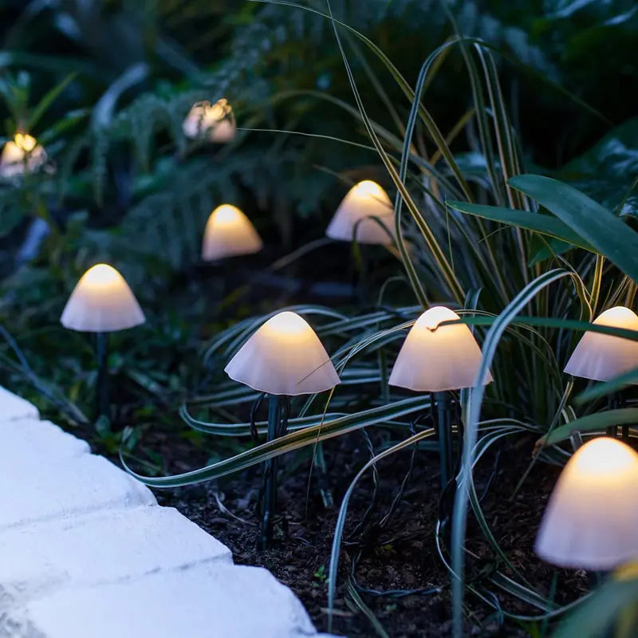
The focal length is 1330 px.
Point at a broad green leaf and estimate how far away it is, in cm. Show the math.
Position in the image: (524, 221)
Edge pixels: (447, 202), (591, 245)
Apparent size = √((591 − 447)² + (245 − 202)²) = 150 px
Physical size ≈ 7.2 cm
Depth = focal length × physical size / apparent size = 1330 × 7.2 / 150 = 63.8 cm
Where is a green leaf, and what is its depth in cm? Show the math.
Position in the image: (289, 442)
Edge pixels: (139, 480), (428, 401)
Apparent size = √((428 − 139)² + (480 − 401)²) = 300 px
Physical size ≈ 14.7 cm
Depth = focal length × physical size / apparent size = 1330 × 14.7 / 300 = 65.2 cm
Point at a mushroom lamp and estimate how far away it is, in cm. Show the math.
Position in the image: (281, 380)
Edge pixels: (265, 547), (289, 311)
Apparent size = √((289 − 265)² + (547 − 311)²) = 237 px
Physical size ≈ 11.1 cm
Depth = focal length × physical size / apparent size = 1330 × 11.1 / 237 = 62.3 cm
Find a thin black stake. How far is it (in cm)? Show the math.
Position in the image: (271, 467)
Edge pixels: (265, 549), (277, 395)
Apparent size = √((277 − 265)² + (549 − 395)²) = 154 px
Physical size ≈ 7.6 cm
Depth = focal length × physical size / apparent size = 1330 × 7.6 / 154 = 65.6 cm
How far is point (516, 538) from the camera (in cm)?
67.3
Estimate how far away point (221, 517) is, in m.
0.711
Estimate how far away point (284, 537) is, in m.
0.678
